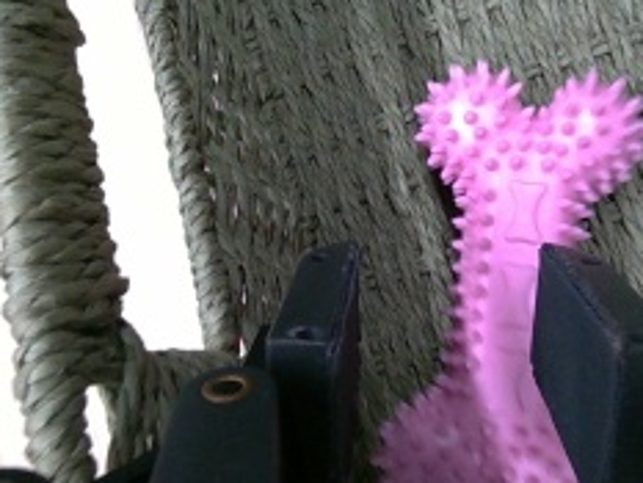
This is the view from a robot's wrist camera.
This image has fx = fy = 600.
- straight-line distance the spot at pixel (59, 37) to the pink spiky bone-shaped chew toy seen at (509, 288): 103 millimetres
- the pink spiky bone-shaped chew toy seen at (509, 288) distance to camera: 137 millimetres
- the handle cutout seen at (131, 175) z distance from camera: 226 millimetres
- the handle cutout seen at (131, 175) distance from the spot at pixel (180, 371): 158 millimetres
- viewer distance to the spot at pixel (42, 89): 90 millimetres
- measured distance the spot at pixel (111, 194) to the spot at pixel (412, 478): 149 millimetres
- the spot at pixel (59, 37) distance to camera: 97 millimetres
- camera proximity the spot at pixel (111, 194) vs the spot at pixel (412, 478): the spot at pixel (412, 478)
